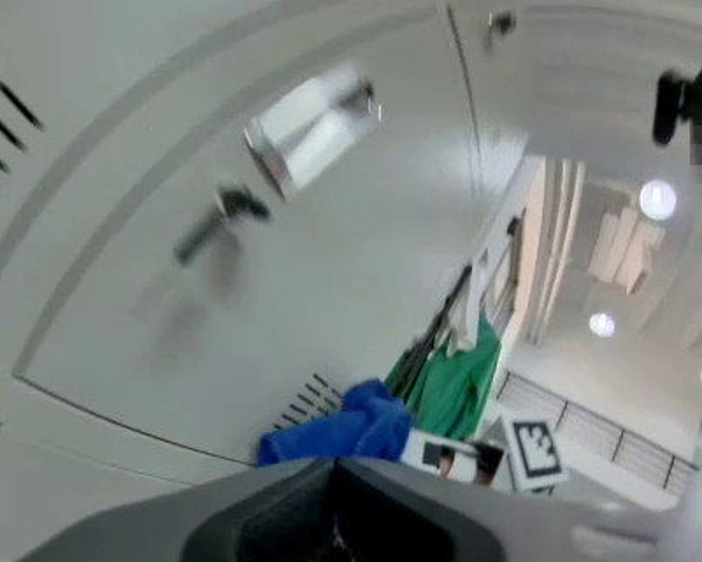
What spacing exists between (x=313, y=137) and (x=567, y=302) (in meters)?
6.324

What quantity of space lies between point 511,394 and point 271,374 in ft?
21.282

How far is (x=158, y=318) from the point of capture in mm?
117

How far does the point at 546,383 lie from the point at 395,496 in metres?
6.458

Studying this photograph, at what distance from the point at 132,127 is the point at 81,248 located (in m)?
0.058

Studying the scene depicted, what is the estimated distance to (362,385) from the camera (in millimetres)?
258

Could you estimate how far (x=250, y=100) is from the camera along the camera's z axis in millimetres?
124

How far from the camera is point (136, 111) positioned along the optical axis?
3.45 inches

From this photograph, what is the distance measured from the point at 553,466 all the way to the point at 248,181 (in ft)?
1.029

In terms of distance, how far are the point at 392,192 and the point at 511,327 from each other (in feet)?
19.633

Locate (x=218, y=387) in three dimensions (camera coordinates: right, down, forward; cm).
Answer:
(-8.7, 6.9, 15.2)

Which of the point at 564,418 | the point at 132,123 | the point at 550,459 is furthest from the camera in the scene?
the point at 564,418

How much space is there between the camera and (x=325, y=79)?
0.151 metres

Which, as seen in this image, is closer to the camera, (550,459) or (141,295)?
(141,295)

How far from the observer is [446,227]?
1.047ft

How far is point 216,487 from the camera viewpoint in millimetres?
62

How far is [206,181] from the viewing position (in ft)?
0.396

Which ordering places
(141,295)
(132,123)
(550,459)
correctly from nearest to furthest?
1. (132,123)
2. (141,295)
3. (550,459)

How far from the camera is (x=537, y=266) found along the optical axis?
4.317 m

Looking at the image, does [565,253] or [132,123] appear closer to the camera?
[132,123]

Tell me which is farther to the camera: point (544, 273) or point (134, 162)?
point (544, 273)

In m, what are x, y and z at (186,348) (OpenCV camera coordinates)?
(-0.094, 0.037, 0.132)

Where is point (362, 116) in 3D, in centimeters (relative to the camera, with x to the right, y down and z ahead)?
(1.0, -11.9, 18.2)
